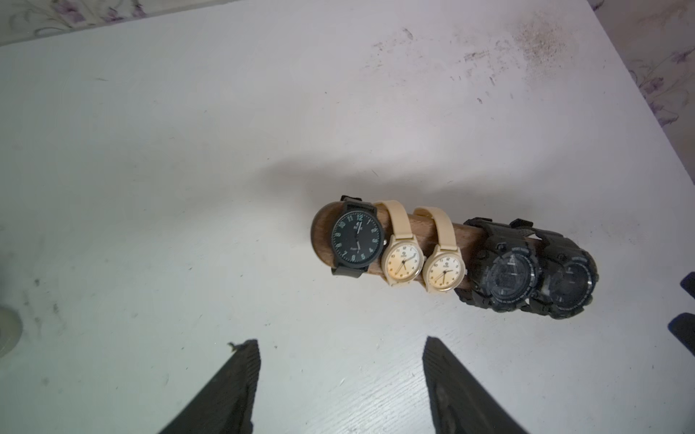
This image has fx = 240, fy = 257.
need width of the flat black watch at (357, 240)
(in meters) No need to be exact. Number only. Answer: 0.04
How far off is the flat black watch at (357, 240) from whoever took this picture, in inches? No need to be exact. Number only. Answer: 7
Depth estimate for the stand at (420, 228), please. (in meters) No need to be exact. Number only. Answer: 0.19
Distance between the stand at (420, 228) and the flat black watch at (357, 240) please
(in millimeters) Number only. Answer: 53
